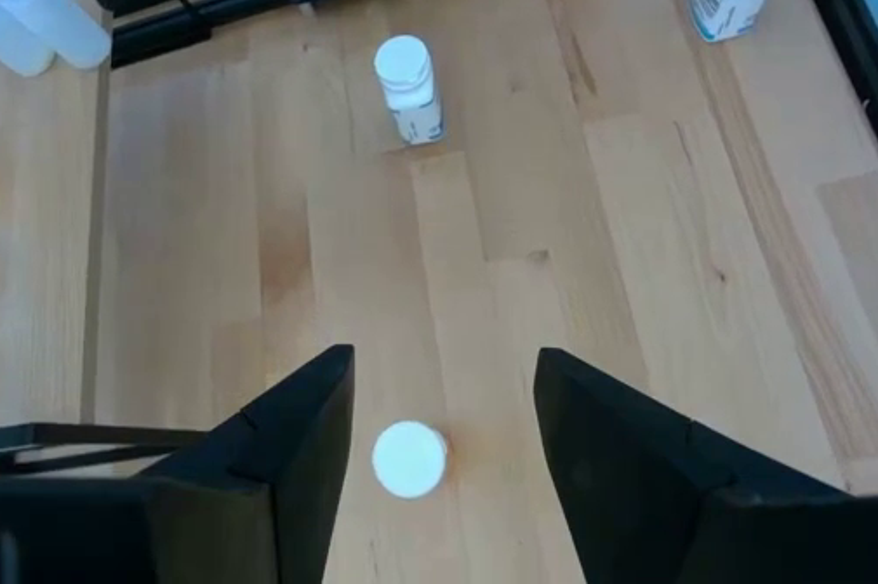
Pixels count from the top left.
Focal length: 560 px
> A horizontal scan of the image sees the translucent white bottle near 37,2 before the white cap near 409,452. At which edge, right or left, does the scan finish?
Right
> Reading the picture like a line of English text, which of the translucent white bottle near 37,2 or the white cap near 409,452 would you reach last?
The white cap
